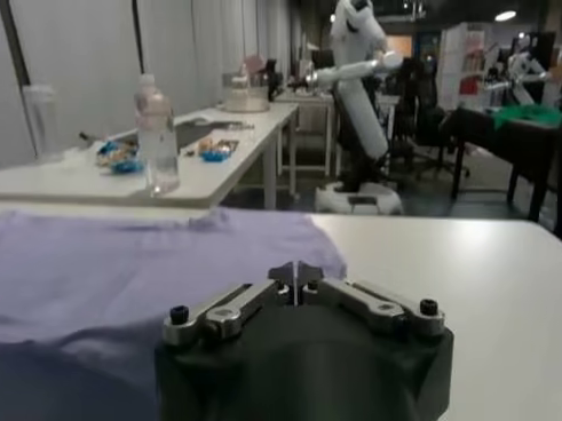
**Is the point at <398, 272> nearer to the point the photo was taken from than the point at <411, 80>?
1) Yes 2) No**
1

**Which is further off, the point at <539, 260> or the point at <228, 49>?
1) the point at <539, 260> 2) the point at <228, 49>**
2

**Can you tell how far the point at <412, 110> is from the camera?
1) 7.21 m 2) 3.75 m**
2

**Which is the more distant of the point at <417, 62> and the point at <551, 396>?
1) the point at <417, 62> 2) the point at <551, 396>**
1

